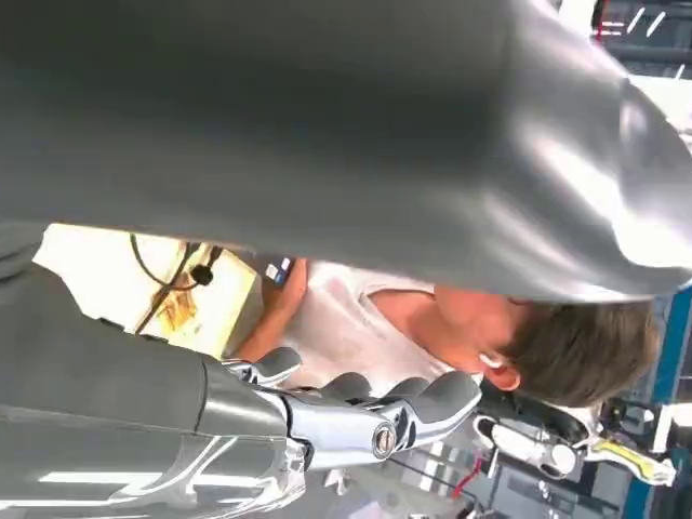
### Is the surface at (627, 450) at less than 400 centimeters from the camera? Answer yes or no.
yes

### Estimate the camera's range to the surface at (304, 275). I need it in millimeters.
About 699 millimeters.

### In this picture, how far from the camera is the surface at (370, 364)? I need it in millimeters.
Around 646 millimeters.

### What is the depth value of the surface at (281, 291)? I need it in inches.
The surface at (281, 291) sits about 27.0 inches away.

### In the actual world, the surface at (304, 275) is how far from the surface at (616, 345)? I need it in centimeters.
Roughly 41.3 centimeters in a straight line.

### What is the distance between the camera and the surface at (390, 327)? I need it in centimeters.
Somewhere near 66.7 centimeters.

